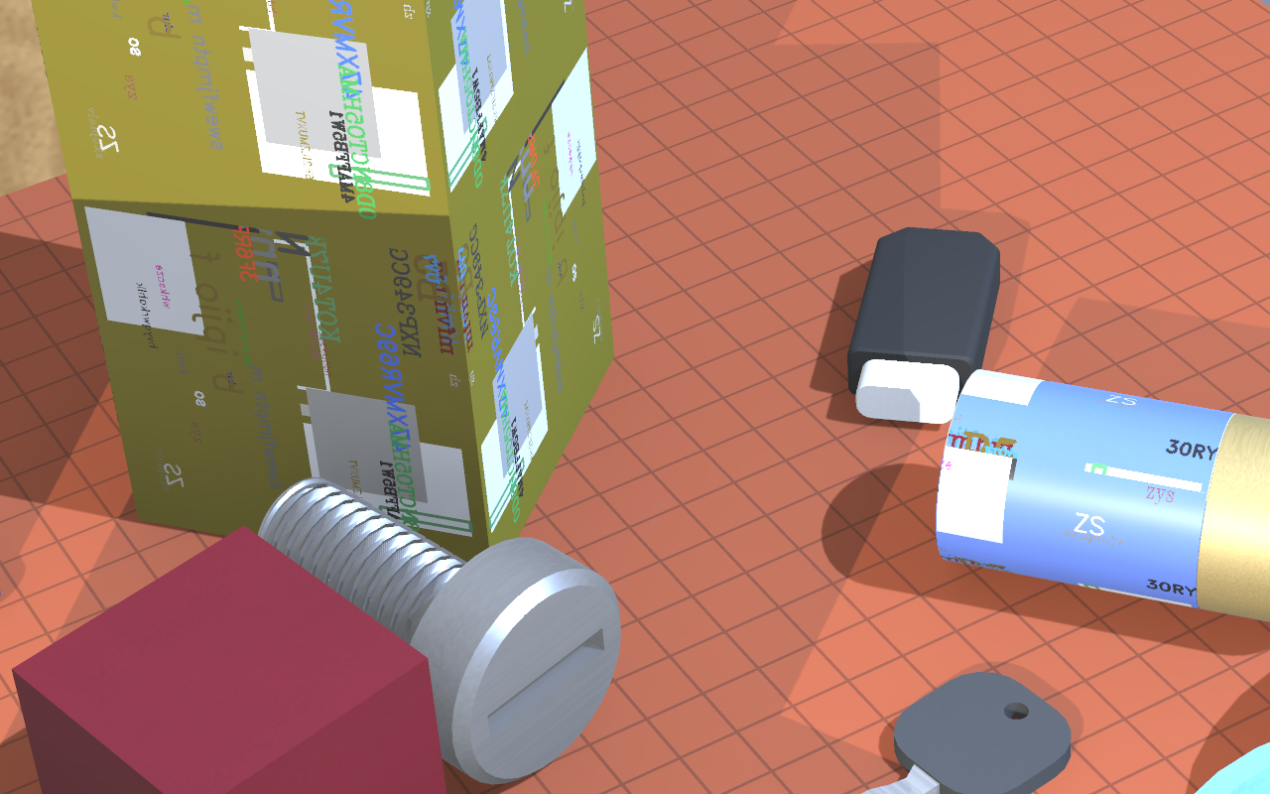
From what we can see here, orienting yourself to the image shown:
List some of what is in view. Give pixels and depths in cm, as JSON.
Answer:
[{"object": "plug", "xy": [923, 323], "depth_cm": 60.5}, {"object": "key", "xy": [979, 739], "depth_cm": 53.2}]

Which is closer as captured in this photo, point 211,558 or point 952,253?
point 211,558

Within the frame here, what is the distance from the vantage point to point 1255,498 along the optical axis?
53.4 centimetres

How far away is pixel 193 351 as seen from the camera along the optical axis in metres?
0.561

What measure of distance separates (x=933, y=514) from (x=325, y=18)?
146mm

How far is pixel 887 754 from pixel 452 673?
2.91 inches

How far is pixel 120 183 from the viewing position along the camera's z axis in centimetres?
54.2

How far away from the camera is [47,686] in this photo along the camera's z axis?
19.50 inches

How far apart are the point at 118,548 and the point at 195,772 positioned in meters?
0.115

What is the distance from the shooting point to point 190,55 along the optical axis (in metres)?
0.521

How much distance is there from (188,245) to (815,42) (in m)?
0.197

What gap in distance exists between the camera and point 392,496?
567 millimetres

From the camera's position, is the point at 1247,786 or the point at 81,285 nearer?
the point at 1247,786

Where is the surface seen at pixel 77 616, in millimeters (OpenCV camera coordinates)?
(-96, 38, 574)

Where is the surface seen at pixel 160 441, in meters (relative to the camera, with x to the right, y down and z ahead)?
(-0.082, 0.008, 0.577)

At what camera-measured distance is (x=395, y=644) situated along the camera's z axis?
1.633ft

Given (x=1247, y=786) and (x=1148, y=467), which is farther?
(x=1148, y=467)

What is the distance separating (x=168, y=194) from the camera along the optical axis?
1.773ft
